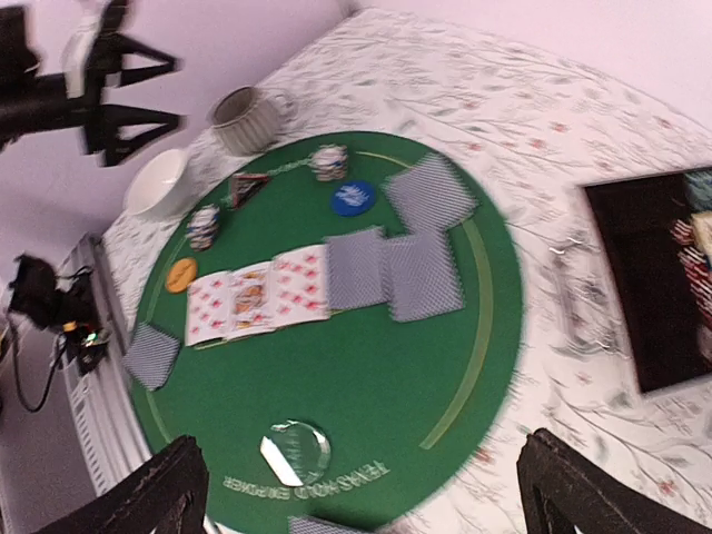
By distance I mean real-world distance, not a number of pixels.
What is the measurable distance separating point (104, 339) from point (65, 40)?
1.596ft

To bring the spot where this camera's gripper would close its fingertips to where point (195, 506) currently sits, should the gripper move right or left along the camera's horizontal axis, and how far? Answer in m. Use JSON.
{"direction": "left", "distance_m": 0.047}

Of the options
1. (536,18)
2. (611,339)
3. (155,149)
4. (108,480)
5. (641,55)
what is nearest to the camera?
(611,339)

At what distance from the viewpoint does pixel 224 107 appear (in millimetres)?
506

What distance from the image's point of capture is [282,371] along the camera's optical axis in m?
0.355

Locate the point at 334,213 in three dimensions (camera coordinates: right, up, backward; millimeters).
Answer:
(-26, 58, -423)

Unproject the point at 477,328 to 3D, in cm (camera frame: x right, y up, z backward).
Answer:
(10.3, -5.5, -31.3)

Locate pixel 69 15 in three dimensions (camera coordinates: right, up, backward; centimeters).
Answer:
(-46.1, 39.9, -39.1)

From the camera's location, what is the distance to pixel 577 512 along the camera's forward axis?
2.49 inches

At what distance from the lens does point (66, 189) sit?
55.7 cm

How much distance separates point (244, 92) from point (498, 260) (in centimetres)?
42.1

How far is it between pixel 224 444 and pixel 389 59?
1.887 ft

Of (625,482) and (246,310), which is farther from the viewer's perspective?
(246,310)

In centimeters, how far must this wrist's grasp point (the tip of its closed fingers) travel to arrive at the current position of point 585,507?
5.8

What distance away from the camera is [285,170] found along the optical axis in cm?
48.6

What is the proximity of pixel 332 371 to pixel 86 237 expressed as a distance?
2.010 ft

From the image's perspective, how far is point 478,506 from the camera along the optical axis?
9.68 inches

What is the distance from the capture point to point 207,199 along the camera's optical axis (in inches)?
20.42

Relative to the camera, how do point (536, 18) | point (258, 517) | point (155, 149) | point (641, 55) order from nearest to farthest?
point (258, 517), point (641, 55), point (536, 18), point (155, 149)

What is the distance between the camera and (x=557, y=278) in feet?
1.012

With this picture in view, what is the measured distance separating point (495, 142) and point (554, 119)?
0.084 m

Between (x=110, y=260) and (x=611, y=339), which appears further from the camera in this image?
(x=110, y=260)

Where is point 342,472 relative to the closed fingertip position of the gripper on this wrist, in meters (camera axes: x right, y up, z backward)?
(-0.015, -0.125, -0.199)

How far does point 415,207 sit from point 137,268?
0.420 m

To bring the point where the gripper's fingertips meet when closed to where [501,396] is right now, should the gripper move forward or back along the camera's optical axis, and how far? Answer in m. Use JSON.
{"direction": "forward", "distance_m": 0.187}

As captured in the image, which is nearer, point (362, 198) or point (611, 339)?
point (611, 339)

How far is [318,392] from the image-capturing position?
33.3 cm
